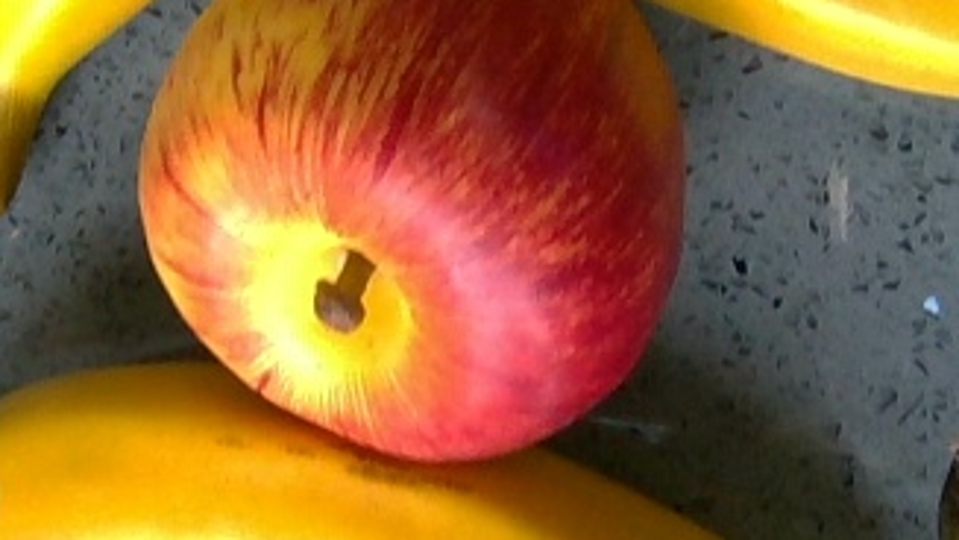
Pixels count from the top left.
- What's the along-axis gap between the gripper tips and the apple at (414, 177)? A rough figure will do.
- About 4 cm along the axis.
